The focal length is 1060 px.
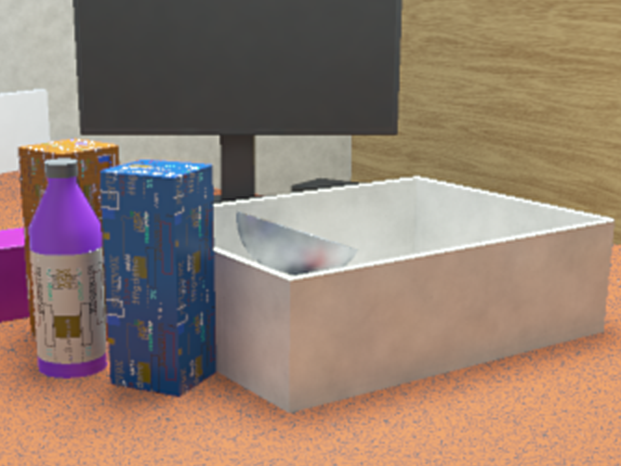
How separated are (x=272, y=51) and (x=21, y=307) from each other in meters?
0.673

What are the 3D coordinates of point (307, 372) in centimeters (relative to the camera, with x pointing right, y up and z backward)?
(-0.2, -12.0, -90.8)

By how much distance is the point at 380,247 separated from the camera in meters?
1.323

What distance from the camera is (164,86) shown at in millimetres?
1669

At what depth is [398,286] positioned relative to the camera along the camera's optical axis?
951mm

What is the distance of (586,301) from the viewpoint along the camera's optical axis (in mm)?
1106

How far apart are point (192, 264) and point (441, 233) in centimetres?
46.2

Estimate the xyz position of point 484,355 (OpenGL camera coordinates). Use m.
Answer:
(0.168, -0.119, -1.033)

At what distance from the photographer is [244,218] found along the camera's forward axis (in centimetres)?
104.6

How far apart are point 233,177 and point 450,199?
513mm

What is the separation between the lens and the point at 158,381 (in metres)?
0.940

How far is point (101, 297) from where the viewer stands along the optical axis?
98.7cm

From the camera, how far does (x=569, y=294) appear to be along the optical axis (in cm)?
108.9

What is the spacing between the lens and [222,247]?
1186 mm

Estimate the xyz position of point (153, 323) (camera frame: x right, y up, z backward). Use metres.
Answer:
(-0.140, -0.081, -0.929)
